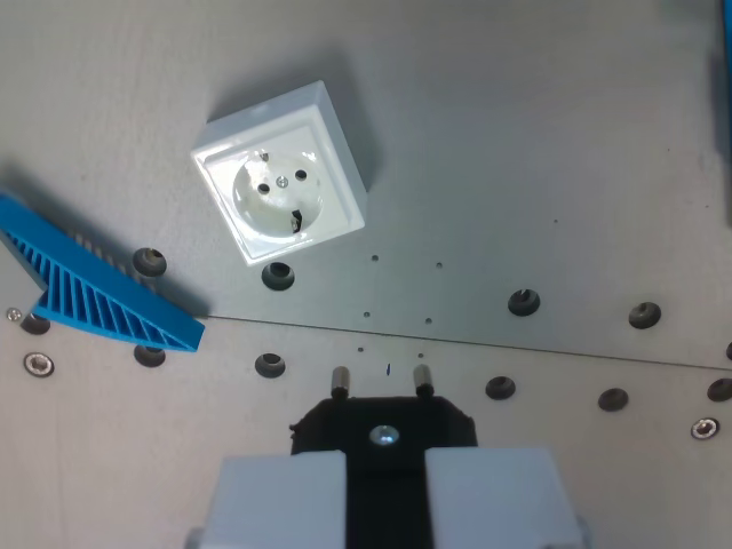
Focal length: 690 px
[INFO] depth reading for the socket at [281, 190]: 33 centimeters
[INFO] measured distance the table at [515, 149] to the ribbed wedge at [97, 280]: 22 centimeters
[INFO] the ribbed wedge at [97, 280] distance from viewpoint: 36 centimeters
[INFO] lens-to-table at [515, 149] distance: 35 centimeters
